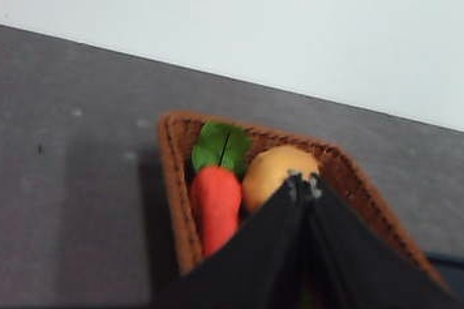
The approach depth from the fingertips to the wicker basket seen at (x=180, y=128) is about 35.1 centimeters.
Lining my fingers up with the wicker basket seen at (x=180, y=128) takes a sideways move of 10.8 centimeters to the left.
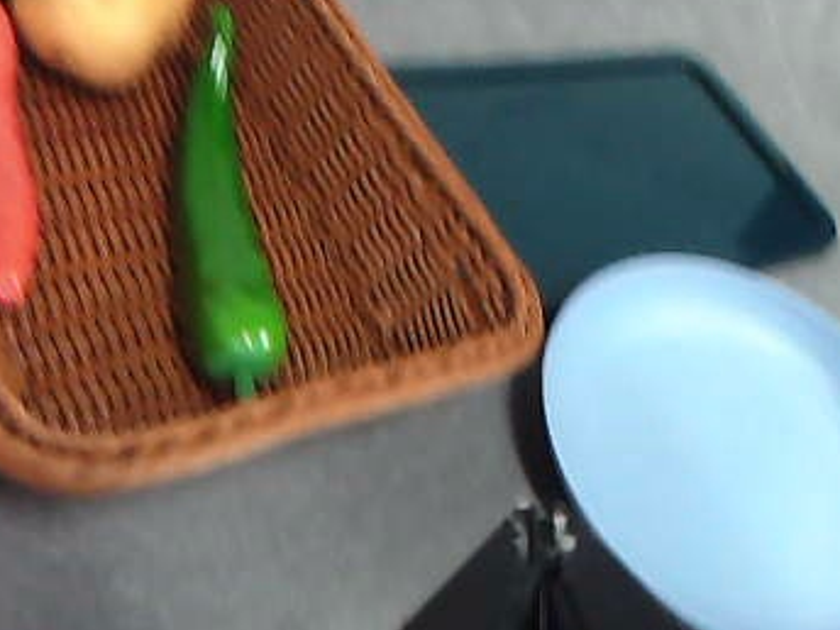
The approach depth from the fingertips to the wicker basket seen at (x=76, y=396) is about 21.5 centimeters.
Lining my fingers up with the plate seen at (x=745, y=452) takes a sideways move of 8.9 centimeters to the right.
